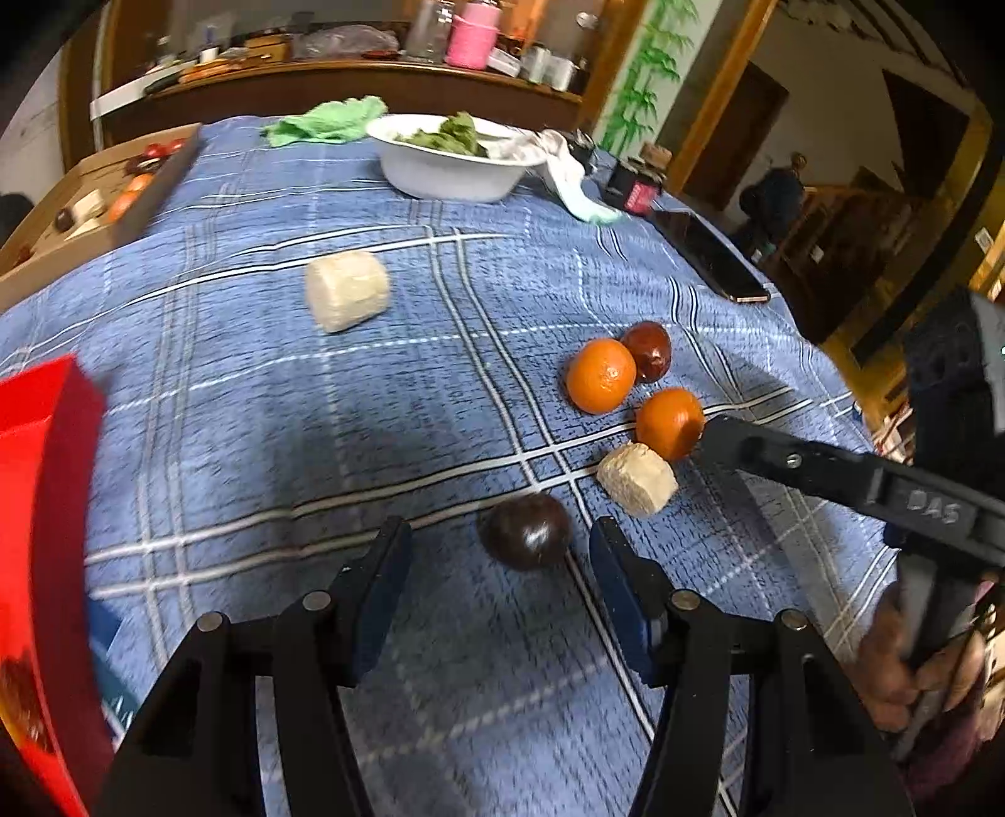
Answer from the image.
Query: If the photo were rotated a quarter turn clockwise, would the blue-checked worktop at x=252, y=440 end up nearer the bottom or top?
Result: top
Query: To crop the dark plum at x=525, y=531 out of this picture while leaving the blue-checked worktop at x=252, y=440 in, which edge, right or left, should the crop come from?
Result: right
